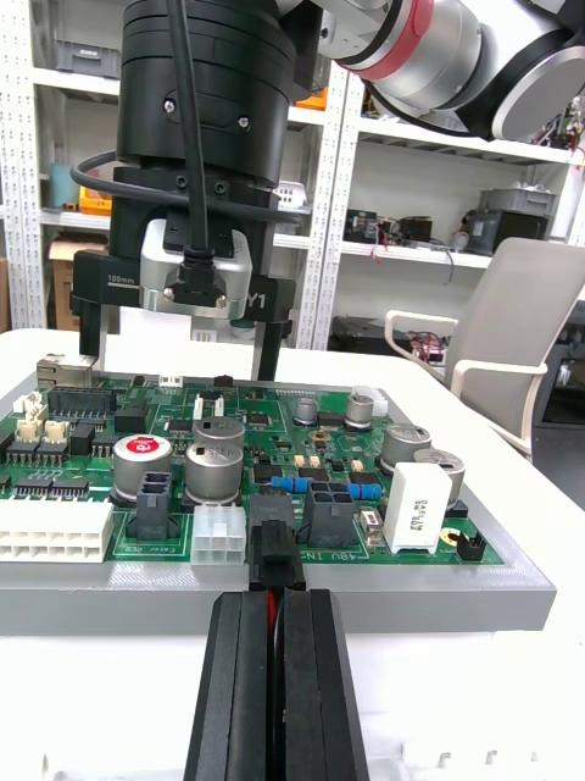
The white block @ (417, 505) — how long is it? Answer in cm. A rough figure will do.
The estimate for the length of the white block @ (417, 505) is 3 centimeters.
Width of the white block @ (417, 505) please. Answer in cm. A rough figure will do.
In reality, the white block @ (417, 505) is 2 centimeters wide.
